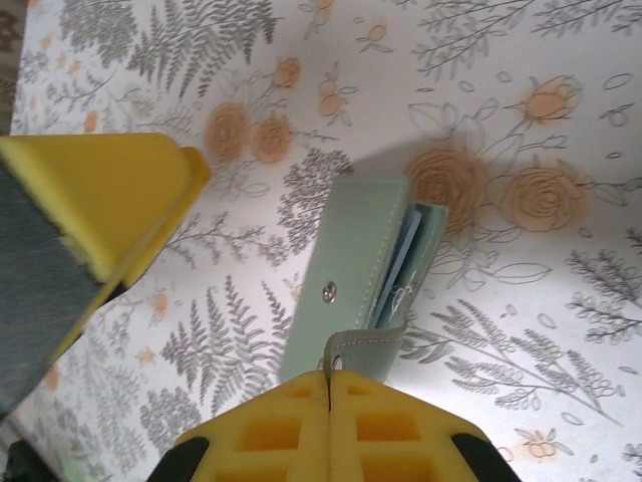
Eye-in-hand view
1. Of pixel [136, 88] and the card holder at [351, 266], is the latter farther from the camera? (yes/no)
no
